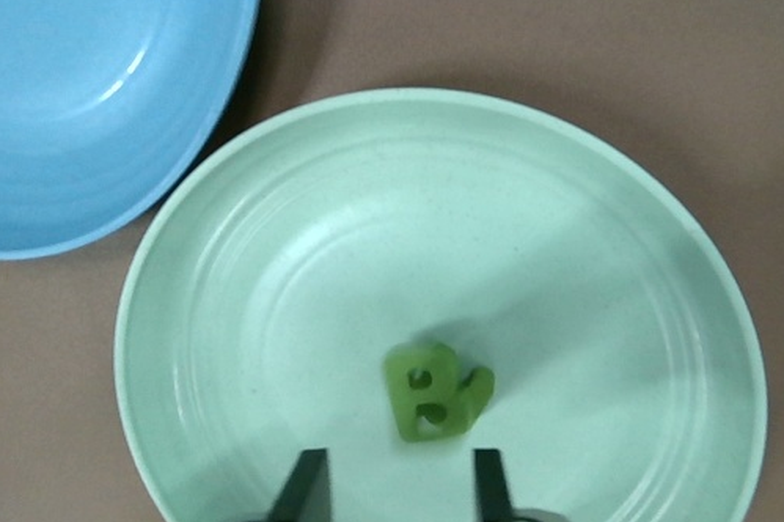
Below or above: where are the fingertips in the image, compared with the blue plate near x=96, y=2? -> below
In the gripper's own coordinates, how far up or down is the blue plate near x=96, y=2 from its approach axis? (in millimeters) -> up by 135
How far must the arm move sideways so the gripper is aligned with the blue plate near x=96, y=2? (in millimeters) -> left by 94
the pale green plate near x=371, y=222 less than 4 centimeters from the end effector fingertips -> no
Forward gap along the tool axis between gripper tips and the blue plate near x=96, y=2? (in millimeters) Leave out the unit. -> 38
